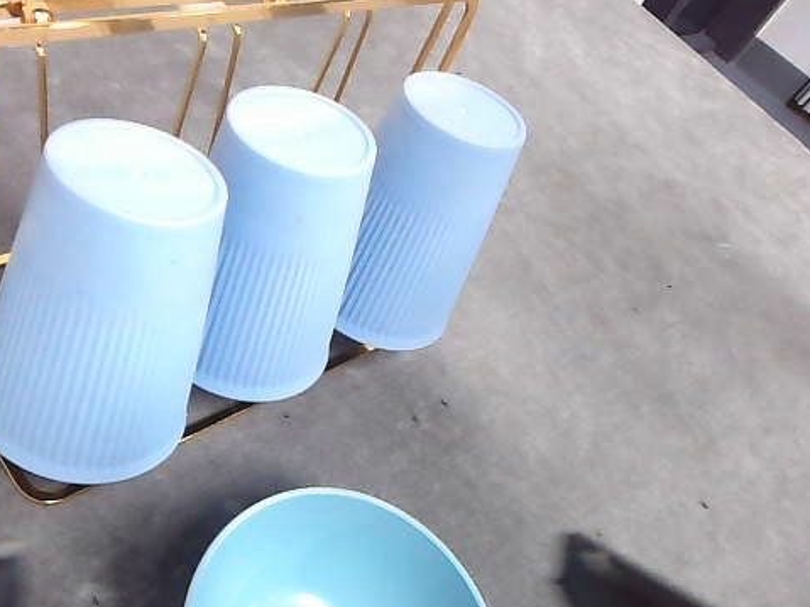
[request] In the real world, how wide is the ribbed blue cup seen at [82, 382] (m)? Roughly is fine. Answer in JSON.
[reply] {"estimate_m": 0.07}
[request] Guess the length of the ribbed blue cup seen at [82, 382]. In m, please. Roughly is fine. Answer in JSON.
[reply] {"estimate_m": 0.13}
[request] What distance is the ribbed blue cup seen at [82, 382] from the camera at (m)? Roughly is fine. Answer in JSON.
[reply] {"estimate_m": 0.25}
